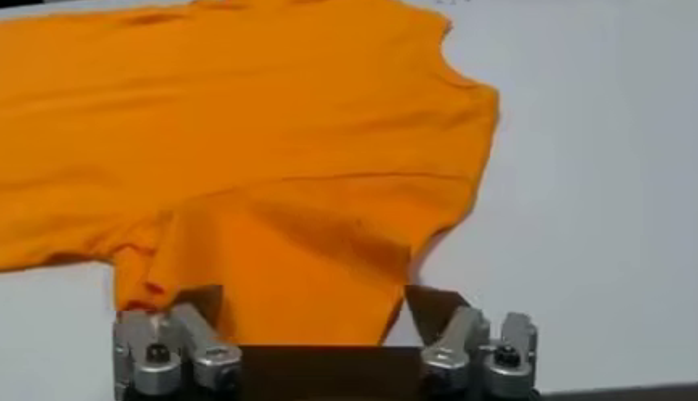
the surface at column 513, row 126–the surface at column 603, row 255 distance ... 12 cm
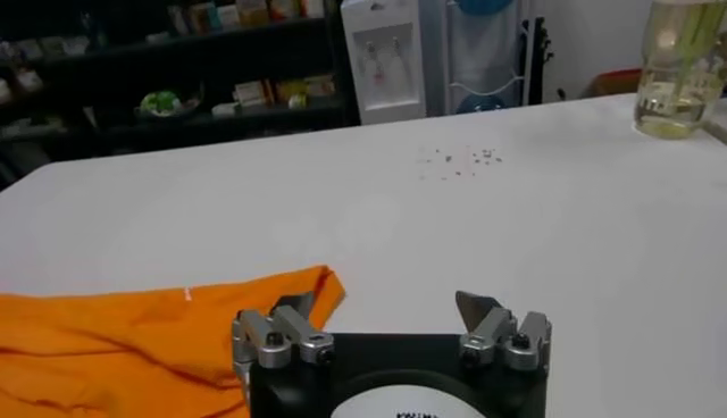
the surface at column 369, row 261–the surface at column 197, row 205 distance ... 31 cm
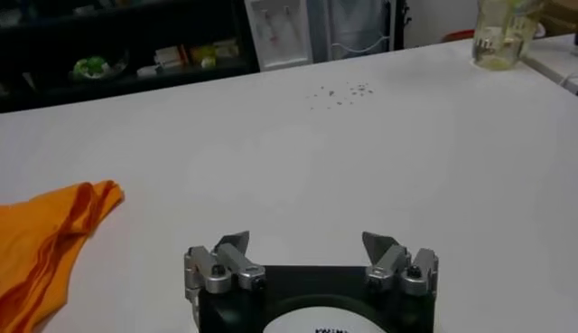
the surface at column 65, row 292–the surface at column 251, row 26 distance ... 148 cm
